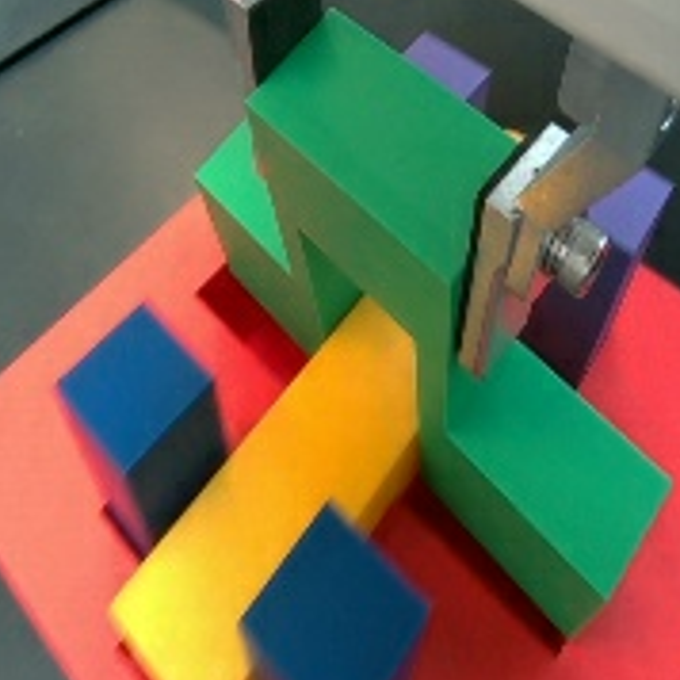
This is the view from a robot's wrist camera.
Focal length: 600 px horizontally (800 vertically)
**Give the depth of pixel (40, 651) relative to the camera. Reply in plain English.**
Pixel (40, 651) sits 0.228 m from the camera.

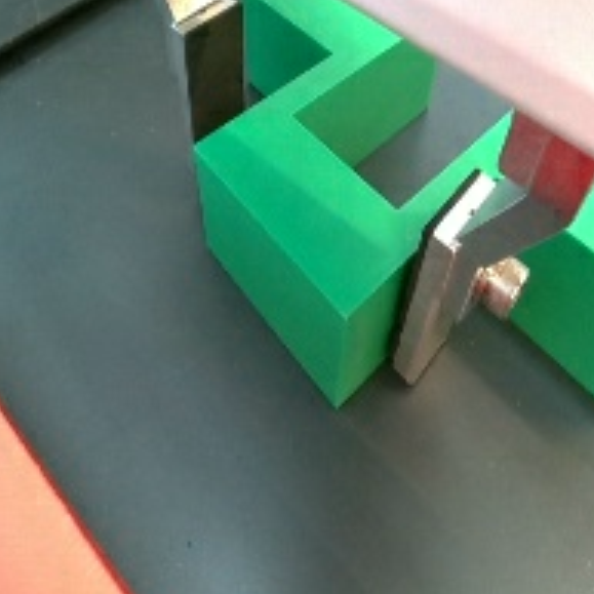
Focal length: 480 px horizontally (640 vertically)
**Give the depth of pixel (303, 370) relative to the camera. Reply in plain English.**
Pixel (303, 370) sits 0.134 m from the camera.

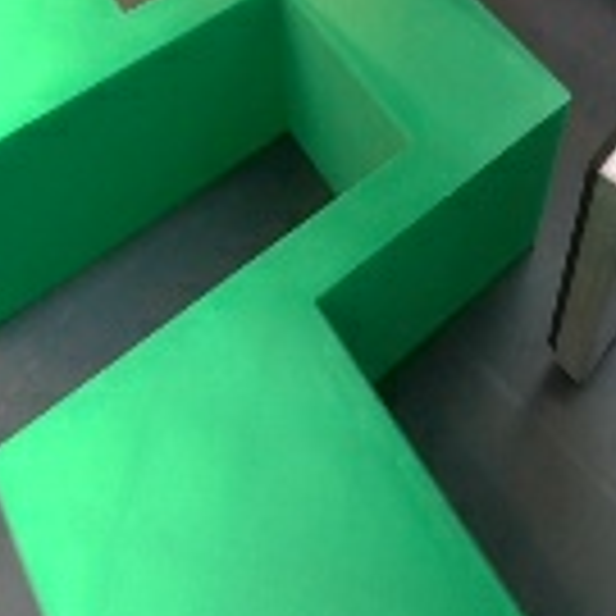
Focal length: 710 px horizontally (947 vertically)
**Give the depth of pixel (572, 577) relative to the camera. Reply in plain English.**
Pixel (572, 577) sits 0.113 m from the camera.

